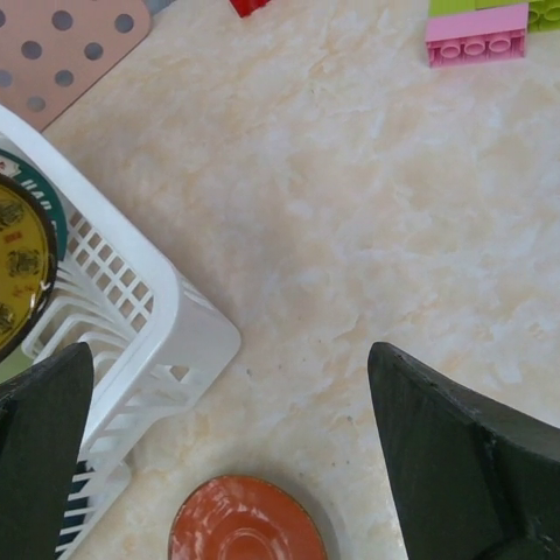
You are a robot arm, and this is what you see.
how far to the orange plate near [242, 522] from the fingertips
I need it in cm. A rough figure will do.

24 centimetres

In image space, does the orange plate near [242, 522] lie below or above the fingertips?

below

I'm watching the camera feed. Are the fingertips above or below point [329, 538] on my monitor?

above

